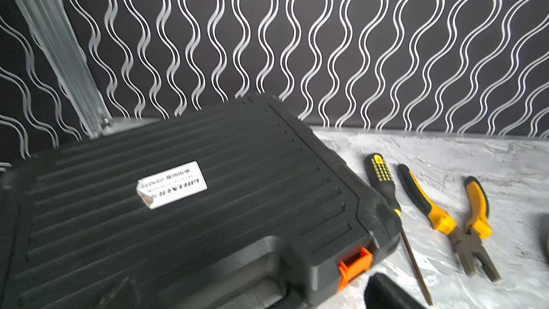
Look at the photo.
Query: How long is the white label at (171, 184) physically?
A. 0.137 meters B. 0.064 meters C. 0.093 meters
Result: B
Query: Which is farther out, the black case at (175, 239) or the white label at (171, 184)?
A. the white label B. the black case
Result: A
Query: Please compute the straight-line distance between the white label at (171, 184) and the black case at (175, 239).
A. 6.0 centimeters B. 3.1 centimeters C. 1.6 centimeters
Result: A
